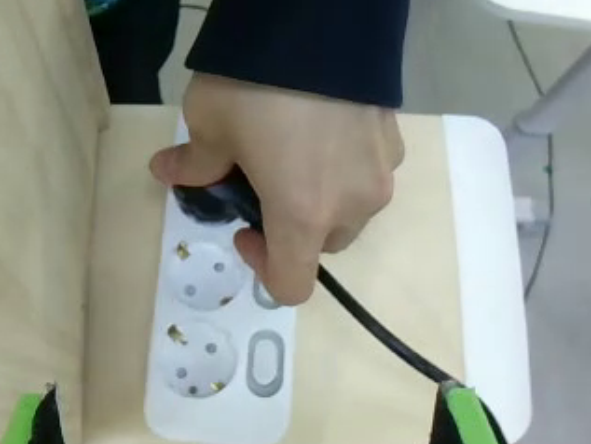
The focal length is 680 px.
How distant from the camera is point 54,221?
0.898 feet

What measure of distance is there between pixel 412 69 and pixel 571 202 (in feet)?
1.624

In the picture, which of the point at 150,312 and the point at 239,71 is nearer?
the point at 239,71

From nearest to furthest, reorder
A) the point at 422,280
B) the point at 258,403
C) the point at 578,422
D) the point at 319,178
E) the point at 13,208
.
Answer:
the point at 13,208 → the point at 319,178 → the point at 258,403 → the point at 422,280 → the point at 578,422

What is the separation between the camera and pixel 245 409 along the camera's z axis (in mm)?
309

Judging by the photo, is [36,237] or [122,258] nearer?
[36,237]

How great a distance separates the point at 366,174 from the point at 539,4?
0.372 meters

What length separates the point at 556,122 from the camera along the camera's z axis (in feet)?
3.141

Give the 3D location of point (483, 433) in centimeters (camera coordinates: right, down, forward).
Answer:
(3.6, 3.9, 12.0)

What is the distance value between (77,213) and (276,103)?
124mm

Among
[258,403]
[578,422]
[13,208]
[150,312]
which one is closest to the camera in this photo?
[13,208]

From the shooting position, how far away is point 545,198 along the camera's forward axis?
5.003ft

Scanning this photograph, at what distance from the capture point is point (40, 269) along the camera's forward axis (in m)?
0.249

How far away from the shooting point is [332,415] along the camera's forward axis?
355 millimetres

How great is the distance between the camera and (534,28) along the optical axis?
65.80 inches

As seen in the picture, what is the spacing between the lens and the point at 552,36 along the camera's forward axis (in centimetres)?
167.3

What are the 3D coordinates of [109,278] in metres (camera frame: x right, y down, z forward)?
(-0.101, 0.031, 0.359)

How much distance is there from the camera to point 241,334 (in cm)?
31.9

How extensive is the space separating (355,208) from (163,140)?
15.3cm

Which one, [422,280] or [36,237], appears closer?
[36,237]

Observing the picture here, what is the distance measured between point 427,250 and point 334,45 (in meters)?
0.172

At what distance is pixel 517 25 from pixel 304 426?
5.140 feet

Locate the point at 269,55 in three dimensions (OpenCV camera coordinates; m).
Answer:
(-0.009, -0.064, 0.255)
